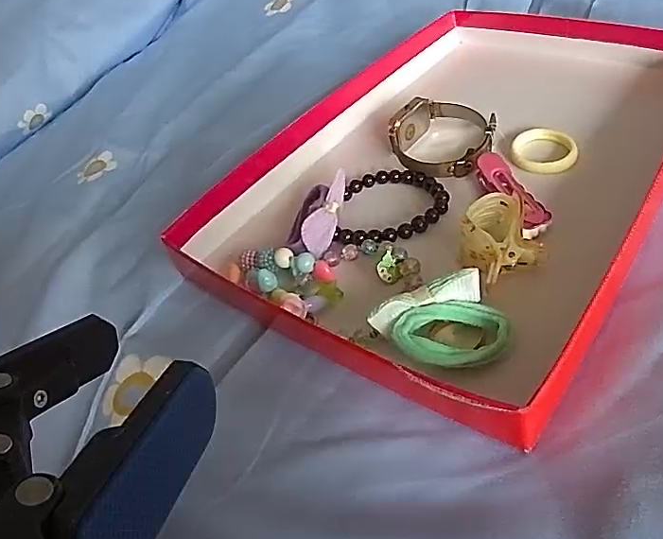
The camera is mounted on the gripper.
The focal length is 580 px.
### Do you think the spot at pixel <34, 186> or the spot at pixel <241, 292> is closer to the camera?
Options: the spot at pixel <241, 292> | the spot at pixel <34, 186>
the spot at pixel <241, 292>

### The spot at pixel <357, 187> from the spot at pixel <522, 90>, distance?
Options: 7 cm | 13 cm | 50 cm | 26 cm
13 cm

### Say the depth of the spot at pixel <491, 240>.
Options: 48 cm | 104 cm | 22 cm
22 cm

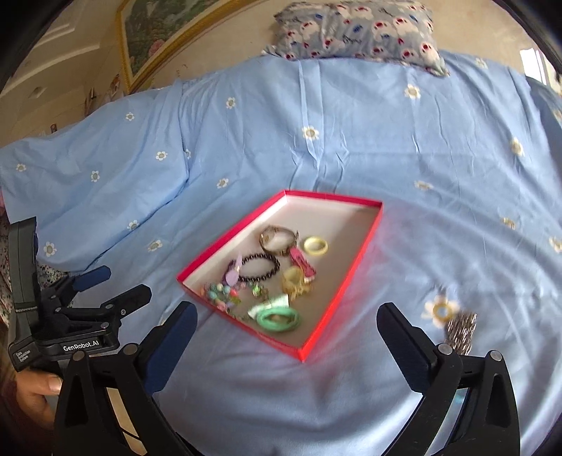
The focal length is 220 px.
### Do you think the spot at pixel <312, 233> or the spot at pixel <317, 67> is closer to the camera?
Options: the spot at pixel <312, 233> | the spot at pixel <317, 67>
the spot at pixel <312, 233>

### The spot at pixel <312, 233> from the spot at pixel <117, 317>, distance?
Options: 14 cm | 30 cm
30 cm

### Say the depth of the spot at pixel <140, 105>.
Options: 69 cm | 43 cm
69 cm

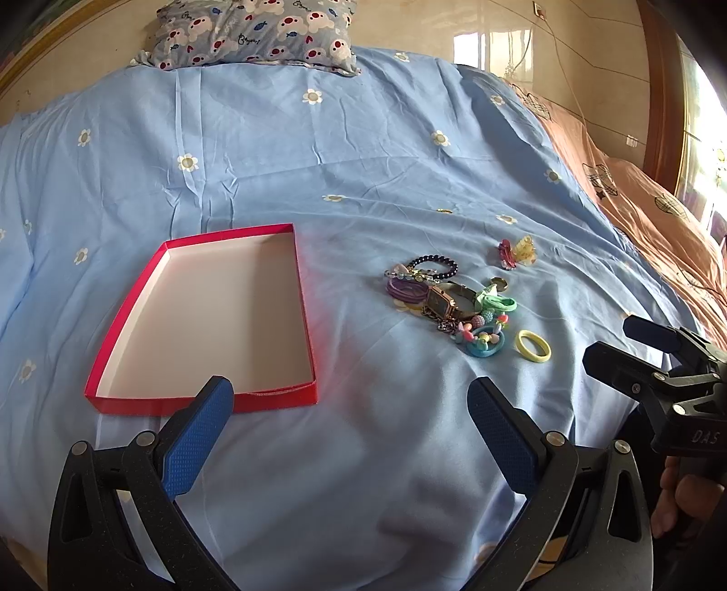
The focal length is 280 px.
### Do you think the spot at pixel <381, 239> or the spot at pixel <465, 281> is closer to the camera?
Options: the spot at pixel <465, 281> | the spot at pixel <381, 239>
the spot at pixel <465, 281>

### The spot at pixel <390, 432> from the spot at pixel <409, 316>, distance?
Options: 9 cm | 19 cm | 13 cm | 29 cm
13 cm

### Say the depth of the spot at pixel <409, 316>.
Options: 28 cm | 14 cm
28 cm

